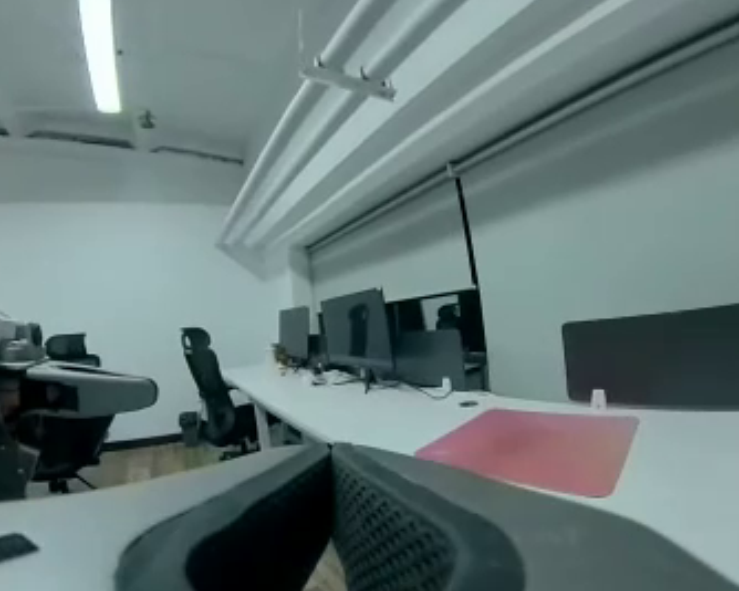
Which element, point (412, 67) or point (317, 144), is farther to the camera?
point (317, 144)

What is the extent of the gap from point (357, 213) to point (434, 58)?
3.834 ft

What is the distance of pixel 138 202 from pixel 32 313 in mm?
1561

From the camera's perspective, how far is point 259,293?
3.585m

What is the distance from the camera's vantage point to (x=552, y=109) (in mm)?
1130

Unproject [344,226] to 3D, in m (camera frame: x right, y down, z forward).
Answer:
(-0.186, -0.515, 2.460)

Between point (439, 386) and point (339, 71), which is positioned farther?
point (439, 386)

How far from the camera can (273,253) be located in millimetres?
3325

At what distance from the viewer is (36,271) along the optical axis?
2.284 m

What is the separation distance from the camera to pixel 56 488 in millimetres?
1358

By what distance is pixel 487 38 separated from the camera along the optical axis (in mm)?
1005

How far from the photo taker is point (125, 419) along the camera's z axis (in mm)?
2580

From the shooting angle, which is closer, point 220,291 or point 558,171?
point 558,171

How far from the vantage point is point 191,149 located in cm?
338.1

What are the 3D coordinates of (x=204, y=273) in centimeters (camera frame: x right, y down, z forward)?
(-174.0, -22.7, 326.6)

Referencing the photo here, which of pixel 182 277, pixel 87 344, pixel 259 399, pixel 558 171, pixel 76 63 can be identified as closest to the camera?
pixel 558 171

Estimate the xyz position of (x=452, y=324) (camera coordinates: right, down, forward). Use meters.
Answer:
(0.427, 0.148, 1.707)

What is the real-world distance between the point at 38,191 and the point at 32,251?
2.153 ft

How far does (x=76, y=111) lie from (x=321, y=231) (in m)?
2.949

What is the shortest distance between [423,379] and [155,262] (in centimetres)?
294.5

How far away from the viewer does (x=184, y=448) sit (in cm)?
273.6

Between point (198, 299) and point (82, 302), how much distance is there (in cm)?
115.2

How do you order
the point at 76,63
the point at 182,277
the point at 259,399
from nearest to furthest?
the point at 259,399
the point at 76,63
the point at 182,277
